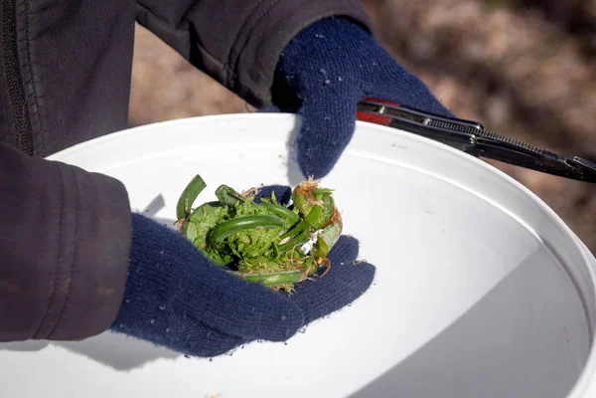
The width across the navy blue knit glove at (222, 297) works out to 11.4 cm.
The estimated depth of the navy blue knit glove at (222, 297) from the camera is 63.5 cm.
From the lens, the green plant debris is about 70.5 cm away.
